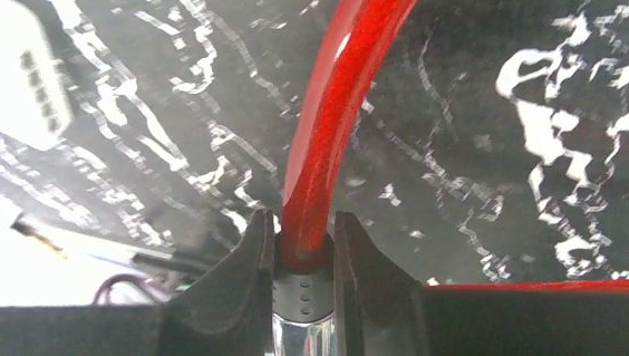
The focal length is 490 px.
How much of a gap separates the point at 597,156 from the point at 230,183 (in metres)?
0.193

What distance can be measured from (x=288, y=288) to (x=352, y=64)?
70 millimetres

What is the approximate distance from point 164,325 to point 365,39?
76mm

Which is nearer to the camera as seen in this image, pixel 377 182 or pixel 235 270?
pixel 235 270

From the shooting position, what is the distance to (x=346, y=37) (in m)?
0.099

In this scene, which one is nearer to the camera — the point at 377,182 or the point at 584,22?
the point at 584,22

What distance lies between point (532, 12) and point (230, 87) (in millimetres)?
125

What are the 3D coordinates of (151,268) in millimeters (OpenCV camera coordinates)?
(-179, 98, 533)

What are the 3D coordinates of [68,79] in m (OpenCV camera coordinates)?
(-0.133, -0.053, 0.259)

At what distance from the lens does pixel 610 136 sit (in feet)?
0.499

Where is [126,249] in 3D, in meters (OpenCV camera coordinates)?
(-0.205, 0.078, 0.531)

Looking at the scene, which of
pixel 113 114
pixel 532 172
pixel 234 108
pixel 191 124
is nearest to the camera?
pixel 532 172

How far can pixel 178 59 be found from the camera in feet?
0.674

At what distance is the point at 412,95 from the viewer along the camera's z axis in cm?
17.0

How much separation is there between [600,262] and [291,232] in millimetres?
156

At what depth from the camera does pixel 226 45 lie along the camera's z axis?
0.611 feet

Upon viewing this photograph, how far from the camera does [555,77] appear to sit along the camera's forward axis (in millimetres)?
142

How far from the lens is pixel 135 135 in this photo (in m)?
0.284

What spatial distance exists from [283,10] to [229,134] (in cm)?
9.4

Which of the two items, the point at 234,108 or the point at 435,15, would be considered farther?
the point at 234,108

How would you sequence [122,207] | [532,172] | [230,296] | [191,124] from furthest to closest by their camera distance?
[122,207]
[191,124]
[532,172]
[230,296]

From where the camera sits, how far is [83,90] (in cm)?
26.3

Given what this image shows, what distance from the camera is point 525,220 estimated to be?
207 mm
